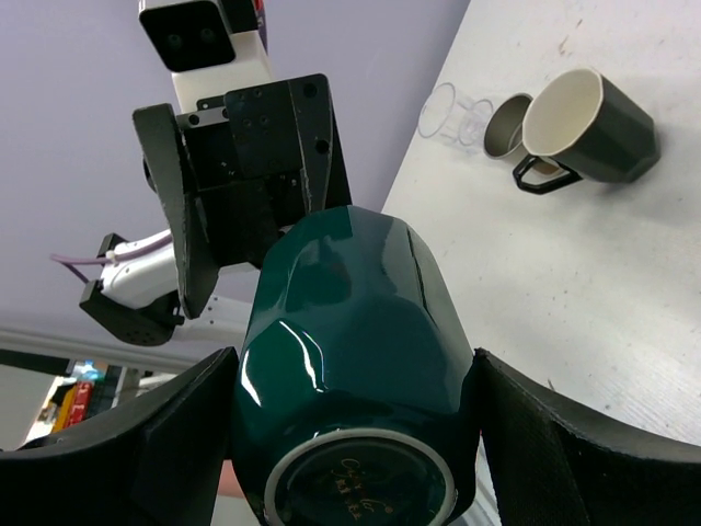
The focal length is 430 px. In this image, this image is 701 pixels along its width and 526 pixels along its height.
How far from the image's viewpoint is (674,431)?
0.34 m

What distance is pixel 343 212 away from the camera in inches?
6.82

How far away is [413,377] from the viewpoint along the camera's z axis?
0.10m

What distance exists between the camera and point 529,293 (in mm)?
506

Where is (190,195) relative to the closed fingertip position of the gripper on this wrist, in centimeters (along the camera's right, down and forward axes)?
(-8.7, -5.7, 7.6)

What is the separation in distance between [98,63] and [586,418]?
0.85 metres

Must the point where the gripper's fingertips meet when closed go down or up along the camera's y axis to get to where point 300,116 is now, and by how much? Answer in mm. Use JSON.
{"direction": "up", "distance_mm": 99}

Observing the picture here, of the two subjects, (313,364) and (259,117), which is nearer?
(313,364)

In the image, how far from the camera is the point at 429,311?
12.4 cm

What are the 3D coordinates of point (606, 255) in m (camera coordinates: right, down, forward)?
(0.250, -0.014, 0.433)

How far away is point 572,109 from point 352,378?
381 mm

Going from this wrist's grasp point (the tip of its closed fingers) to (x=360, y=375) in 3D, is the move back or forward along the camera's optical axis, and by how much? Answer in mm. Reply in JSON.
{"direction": "back", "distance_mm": 50}

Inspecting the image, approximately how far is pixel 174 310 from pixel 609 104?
522mm

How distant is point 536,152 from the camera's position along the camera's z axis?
39.7 centimetres

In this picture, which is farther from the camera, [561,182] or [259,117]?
[561,182]

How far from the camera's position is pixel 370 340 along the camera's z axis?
0.352ft

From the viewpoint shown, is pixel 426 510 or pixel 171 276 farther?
pixel 171 276

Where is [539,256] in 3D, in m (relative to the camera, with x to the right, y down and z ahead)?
(0.212, -0.015, 0.505)

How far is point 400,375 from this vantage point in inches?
4.00

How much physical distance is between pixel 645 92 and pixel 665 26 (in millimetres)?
70

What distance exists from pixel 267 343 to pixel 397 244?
0.209 ft

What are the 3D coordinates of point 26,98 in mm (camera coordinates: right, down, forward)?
(-530, -274, 679)

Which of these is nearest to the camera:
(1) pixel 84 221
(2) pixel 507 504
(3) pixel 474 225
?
(2) pixel 507 504

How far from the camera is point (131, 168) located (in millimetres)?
768

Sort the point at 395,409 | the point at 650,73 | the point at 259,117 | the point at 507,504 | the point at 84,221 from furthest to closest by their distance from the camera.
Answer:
1. the point at 84,221
2. the point at 650,73
3. the point at 259,117
4. the point at 395,409
5. the point at 507,504

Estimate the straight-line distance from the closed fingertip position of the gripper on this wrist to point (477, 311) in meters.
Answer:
0.46

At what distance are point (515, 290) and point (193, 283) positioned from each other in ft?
1.37
